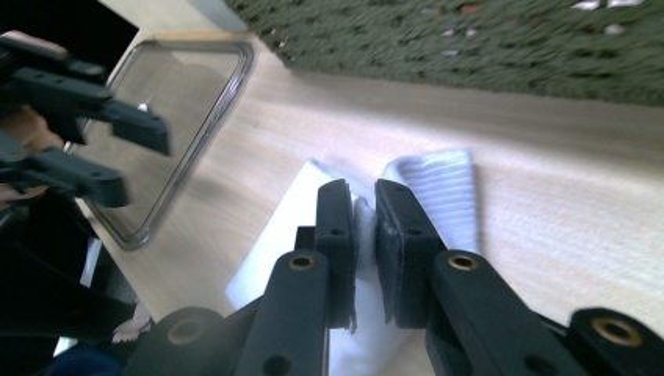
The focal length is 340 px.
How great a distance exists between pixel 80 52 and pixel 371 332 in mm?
1351

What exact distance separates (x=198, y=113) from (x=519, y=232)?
27.0 cm

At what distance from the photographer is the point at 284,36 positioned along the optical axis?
210mm

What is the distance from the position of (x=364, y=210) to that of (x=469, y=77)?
0.311ft

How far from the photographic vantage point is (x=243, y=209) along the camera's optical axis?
0.721ft

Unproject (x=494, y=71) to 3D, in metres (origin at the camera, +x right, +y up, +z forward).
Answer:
(0.068, 0.048, 0.142)

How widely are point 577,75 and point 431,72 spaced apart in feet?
0.197

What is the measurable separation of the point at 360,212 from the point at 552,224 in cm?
7.6

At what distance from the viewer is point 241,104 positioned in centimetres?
27.1

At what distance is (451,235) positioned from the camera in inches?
4.82

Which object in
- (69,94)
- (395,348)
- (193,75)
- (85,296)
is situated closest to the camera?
(395,348)

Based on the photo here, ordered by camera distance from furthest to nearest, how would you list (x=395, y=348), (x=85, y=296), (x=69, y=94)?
(x=85, y=296), (x=69, y=94), (x=395, y=348)

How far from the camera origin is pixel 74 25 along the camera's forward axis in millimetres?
1052

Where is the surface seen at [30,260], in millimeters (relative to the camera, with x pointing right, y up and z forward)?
(-365, -90, 410)

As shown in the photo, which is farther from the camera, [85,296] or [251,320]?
[85,296]

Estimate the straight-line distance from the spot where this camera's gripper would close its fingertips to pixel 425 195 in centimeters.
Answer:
3.9

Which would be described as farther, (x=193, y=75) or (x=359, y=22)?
(x=193, y=75)

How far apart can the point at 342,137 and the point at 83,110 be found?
0.154 m

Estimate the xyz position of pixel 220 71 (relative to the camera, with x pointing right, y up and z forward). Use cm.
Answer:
(-10.1, 10.5, 30.9)

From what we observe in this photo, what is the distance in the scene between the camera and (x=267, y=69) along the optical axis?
0.886 ft

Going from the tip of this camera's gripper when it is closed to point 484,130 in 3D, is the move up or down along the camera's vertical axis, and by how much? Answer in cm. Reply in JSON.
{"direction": "up", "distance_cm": 3.1}

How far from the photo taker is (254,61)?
11.24 inches

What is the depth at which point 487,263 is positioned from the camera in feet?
0.225

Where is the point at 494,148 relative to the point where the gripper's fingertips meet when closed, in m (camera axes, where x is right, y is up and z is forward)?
(0.060, 0.023, 0.032)

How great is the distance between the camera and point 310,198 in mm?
164

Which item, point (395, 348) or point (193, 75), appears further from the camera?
point (193, 75)

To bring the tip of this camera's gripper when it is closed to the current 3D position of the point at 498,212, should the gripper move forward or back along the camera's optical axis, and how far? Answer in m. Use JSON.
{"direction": "forward", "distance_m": 0.021}
